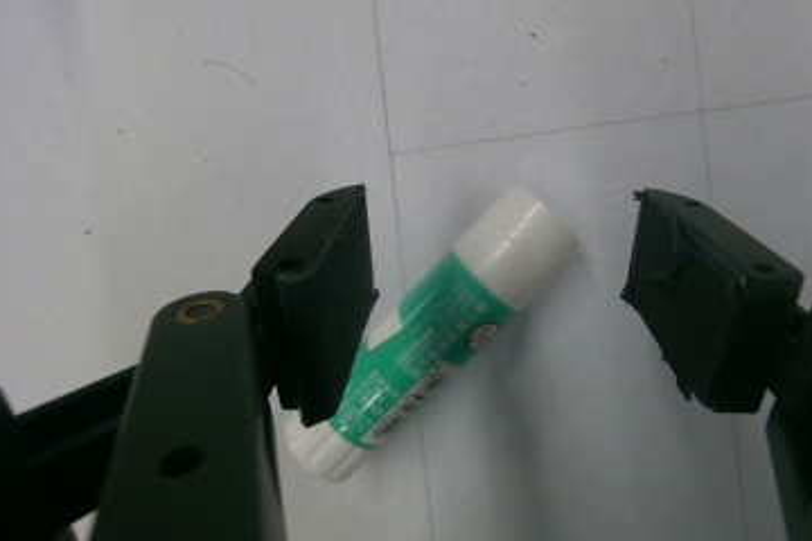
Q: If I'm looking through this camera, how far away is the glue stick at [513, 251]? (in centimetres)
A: Depth: 12.8 centimetres.
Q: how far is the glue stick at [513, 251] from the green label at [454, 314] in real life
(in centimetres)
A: That's roughly 2.3 centimetres.
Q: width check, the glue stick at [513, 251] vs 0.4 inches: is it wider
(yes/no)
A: Yes.
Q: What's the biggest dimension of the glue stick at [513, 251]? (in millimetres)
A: 96 millimetres end to end.
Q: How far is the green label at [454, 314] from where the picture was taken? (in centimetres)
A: About 12.9 centimetres.
